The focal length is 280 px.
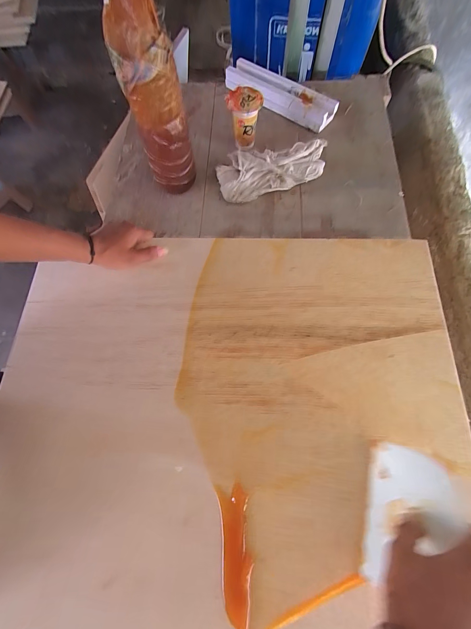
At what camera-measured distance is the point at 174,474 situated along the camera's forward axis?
371 millimetres

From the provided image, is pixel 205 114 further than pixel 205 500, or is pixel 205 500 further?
pixel 205 114

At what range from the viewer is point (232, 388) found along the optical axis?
40.8 centimetres

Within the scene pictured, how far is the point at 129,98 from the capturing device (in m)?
0.41

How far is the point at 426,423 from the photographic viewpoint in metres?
0.38

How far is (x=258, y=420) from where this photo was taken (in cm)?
39.0

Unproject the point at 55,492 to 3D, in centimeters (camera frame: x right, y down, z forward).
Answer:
(-24.0, 23.7, 37.3)

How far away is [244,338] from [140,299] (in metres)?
0.18

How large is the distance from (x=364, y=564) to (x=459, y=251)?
80.5 cm

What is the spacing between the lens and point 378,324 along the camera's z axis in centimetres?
43.0

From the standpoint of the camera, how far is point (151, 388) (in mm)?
411

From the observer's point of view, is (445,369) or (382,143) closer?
(445,369)

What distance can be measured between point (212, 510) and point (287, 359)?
0.22 m

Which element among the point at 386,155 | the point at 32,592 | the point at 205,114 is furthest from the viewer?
the point at 205,114

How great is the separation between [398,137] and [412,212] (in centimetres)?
30.0

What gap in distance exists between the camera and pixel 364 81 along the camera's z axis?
2.259 ft

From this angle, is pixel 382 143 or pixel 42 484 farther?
pixel 382 143

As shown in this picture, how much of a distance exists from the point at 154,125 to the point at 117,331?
0.34 m

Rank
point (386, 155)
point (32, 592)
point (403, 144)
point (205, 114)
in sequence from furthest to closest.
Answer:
point (403, 144) > point (205, 114) > point (386, 155) > point (32, 592)

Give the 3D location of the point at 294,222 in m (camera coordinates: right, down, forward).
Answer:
(0.119, -0.186, 0.566)

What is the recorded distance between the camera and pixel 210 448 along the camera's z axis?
0.38 m

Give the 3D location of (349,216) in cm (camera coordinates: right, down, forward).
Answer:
(22.5, -19.2, 54.9)

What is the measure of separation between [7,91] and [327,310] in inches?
65.95
